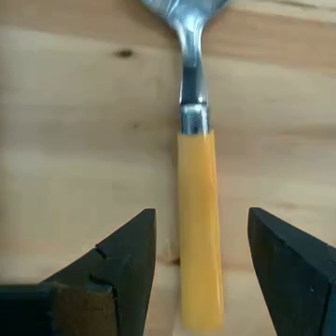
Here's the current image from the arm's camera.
**To line the hand up with the spoon at (197, 197), how far left or right, and how far up or down? Report lengths in metres. Format: JSON Use signs: + is left and up.**
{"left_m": 0.003, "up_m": 0.003}

**How far does the hand have to reach forward to get level with the spoon at (197, 197)? Report lengths in metres. Format: JSON**
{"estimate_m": 0.012}

